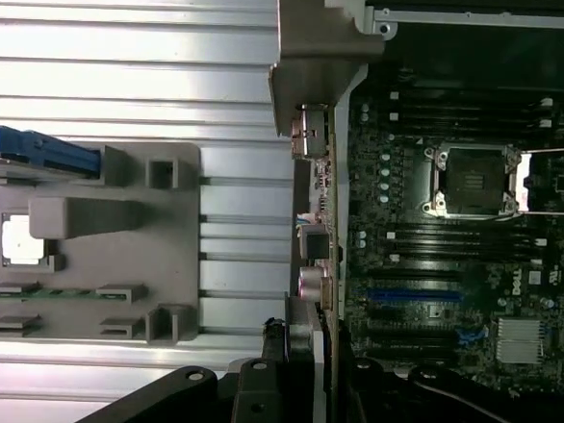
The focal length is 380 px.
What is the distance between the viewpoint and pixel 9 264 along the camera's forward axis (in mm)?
386

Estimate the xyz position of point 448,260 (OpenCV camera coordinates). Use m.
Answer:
(0.166, 0.049, 0.374)

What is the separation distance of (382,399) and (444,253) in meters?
0.319

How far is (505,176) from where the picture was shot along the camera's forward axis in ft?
1.213

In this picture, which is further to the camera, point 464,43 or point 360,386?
point 464,43

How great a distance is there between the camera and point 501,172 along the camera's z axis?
37.0 centimetres

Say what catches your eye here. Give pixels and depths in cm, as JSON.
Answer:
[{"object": "gpu", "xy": [321, 370], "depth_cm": 11.1}, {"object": "bare processor socket", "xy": [468, 178], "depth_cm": 37.2}, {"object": "motherboard", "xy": [445, 275], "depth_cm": 37.4}]

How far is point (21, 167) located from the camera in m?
0.276

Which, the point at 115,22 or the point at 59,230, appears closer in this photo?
the point at 59,230

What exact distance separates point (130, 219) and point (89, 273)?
79mm

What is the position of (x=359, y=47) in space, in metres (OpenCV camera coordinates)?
(0.019, -0.040, 0.093)

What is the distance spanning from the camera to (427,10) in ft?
0.749

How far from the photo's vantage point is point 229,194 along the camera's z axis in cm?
39.8

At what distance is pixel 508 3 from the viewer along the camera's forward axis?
22.6 cm

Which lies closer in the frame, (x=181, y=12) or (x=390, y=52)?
(x=390, y=52)

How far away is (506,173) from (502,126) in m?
0.047

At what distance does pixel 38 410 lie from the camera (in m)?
0.404

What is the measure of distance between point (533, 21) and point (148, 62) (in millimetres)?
342
